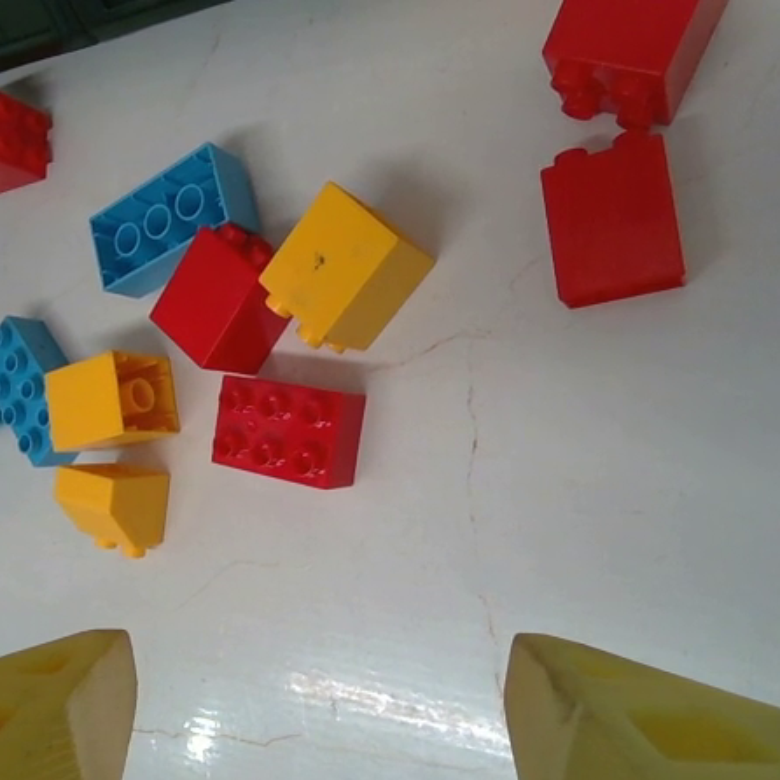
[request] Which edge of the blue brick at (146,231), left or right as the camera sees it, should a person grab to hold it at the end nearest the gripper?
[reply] Right
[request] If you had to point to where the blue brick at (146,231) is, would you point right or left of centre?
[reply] Left
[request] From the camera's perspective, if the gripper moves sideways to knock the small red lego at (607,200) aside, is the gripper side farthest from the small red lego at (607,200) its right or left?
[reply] Left
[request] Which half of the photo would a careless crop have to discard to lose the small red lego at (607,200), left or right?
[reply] Right
